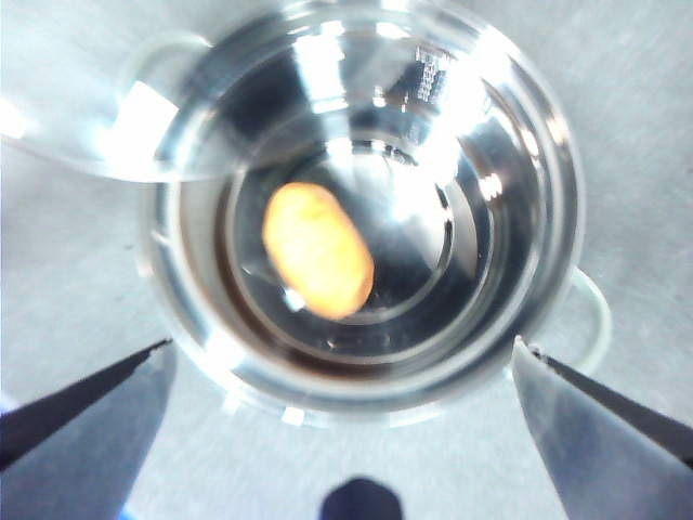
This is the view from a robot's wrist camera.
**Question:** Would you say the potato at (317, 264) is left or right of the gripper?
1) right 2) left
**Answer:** 2

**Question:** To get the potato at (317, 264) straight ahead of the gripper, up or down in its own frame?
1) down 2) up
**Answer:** 1

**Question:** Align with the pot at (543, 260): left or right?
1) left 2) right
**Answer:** 2

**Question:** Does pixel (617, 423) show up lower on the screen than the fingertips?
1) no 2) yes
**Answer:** 2

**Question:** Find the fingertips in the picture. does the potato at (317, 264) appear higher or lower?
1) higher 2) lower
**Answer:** 1

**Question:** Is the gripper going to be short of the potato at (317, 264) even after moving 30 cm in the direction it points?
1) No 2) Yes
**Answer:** 1

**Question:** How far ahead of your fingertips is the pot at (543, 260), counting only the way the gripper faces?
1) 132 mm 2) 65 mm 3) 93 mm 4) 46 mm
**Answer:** 1

